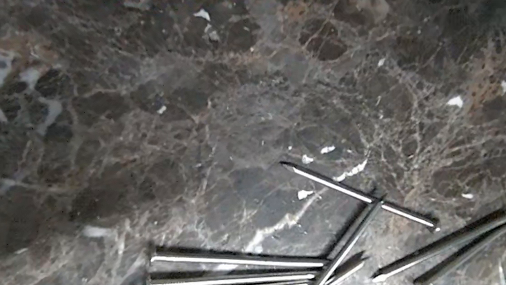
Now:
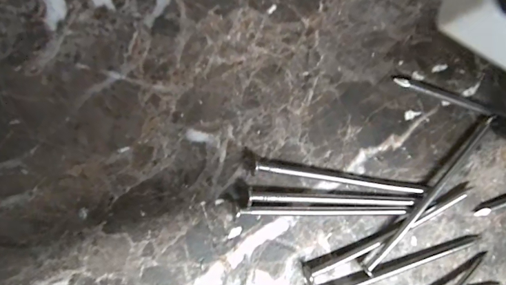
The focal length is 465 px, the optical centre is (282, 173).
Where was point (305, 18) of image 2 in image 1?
[194, 115]
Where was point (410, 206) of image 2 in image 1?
[311, 279]
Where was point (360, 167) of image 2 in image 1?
[258, 246]
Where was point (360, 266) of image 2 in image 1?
out of view
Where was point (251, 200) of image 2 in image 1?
out of view
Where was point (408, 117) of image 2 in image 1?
[301, 196]
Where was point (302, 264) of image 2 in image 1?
out of view
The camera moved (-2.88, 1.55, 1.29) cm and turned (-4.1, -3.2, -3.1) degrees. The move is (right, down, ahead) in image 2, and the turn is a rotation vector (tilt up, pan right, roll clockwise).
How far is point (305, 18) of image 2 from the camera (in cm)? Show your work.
Match in image 1: (194, 115)
Lens distortion: small, but non-square pixels can throw off triangulation
Depth by eye ≈ 15.7 cm
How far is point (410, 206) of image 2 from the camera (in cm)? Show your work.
Match in image 1: (311, 279)
Lens distortion: small, but non-square pixels can throw off triangulation
Depth by eye ≈ 17.7 cm
